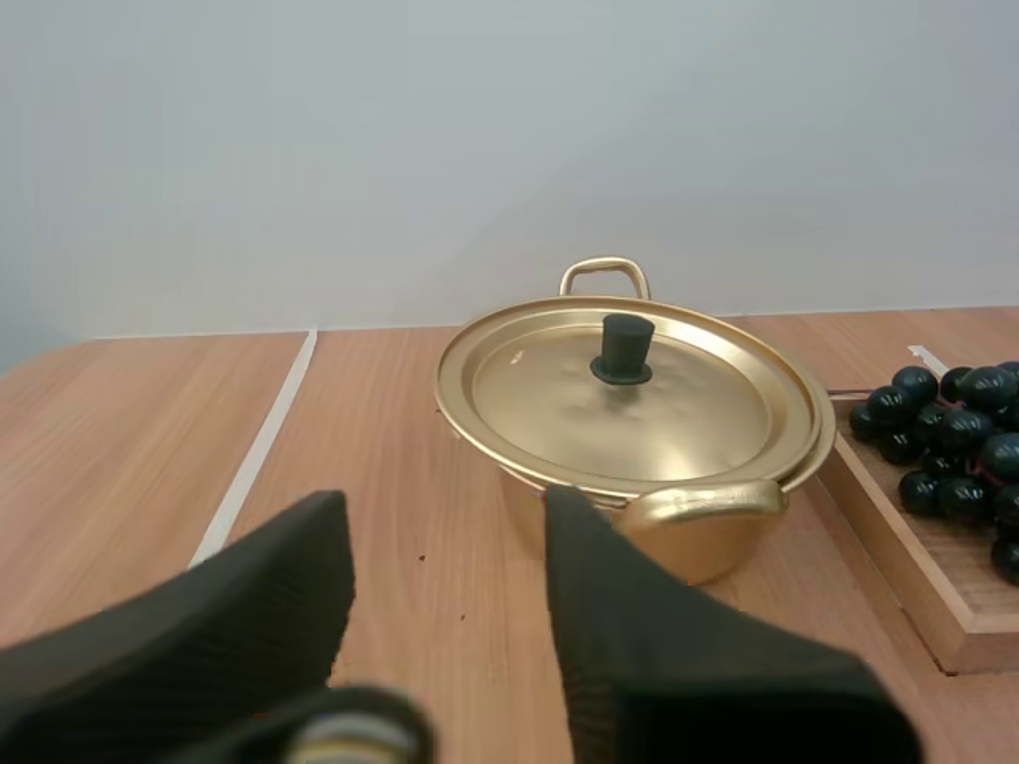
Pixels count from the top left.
I'd like the real length of the black knob at (623, 344), please. Round it. Answer: I'd guess 3 cm.
gripper aperture needed for the black knob at (623, 344)? Round it. Answer: 2 cm wide.
depth from camera for the black knob at (623, 344)
Round it. Answer: Depth: 27 cm.
